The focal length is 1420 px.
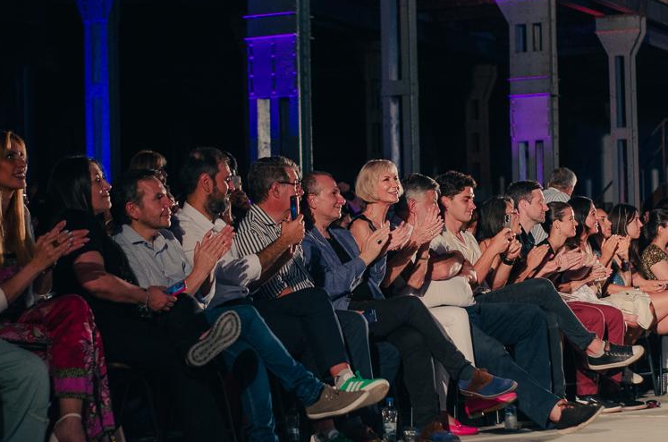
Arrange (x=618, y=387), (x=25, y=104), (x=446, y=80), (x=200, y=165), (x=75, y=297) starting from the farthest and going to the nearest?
(x=446, y=80) > (x=25, y=104) > (x=618, y=387) > (x=200, y=165) > (x=75, y=297)

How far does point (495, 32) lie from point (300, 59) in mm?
13418

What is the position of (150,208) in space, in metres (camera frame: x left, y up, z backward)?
(0.81, 0.05, -6.25)

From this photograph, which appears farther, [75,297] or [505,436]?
[505,436]

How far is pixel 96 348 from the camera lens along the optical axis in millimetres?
5608

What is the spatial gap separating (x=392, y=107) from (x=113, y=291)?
25.5 ft

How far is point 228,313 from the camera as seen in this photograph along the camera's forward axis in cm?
581

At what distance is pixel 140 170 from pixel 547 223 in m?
3.85

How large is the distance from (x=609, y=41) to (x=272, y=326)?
571 inches

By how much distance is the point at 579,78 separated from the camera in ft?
97.2

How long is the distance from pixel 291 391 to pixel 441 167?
2412 centimetres

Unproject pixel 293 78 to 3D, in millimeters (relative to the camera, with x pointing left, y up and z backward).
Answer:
(315, 1119, -11128)

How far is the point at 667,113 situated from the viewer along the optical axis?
110 ft

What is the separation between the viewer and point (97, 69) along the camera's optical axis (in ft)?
51.7

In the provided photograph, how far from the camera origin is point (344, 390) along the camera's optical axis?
6244 millimetres

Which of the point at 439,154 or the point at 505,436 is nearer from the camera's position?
the point at 505,436

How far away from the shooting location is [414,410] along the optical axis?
712 centimetres

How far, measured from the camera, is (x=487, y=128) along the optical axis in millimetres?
25099

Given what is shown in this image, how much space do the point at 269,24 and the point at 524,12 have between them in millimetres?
6062

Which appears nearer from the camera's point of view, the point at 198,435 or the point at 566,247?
the point at 198,435

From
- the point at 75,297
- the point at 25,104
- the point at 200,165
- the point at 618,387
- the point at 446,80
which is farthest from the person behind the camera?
the point at 446,80

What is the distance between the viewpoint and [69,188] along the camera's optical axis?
19.6ft

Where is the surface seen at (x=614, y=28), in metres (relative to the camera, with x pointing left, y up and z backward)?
(-3.97, 2.73, -19.99)
